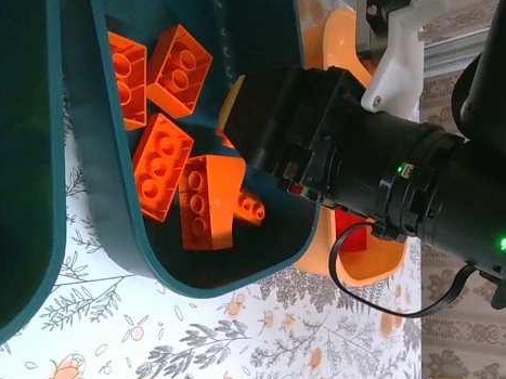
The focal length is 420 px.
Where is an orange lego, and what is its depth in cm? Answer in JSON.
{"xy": [180, 63], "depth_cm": 27.3}
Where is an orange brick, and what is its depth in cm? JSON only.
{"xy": [129, 55], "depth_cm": 24.5}
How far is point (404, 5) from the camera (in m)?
0.216
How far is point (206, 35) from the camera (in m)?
0.319
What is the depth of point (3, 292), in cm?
17.2
